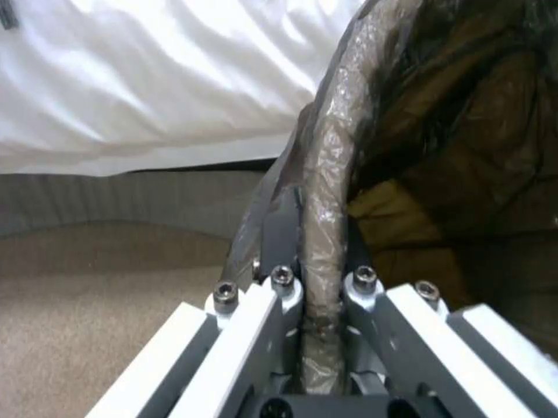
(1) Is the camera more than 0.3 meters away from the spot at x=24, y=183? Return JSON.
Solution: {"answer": true}
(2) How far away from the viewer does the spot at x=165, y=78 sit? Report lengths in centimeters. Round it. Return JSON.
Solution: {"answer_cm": 37}
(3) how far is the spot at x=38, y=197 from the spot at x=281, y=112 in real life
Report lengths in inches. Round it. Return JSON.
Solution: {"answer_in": 22}
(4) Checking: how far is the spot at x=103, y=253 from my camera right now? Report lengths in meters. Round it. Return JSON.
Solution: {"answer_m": 0.62}
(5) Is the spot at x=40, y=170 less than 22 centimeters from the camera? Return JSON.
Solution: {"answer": false}
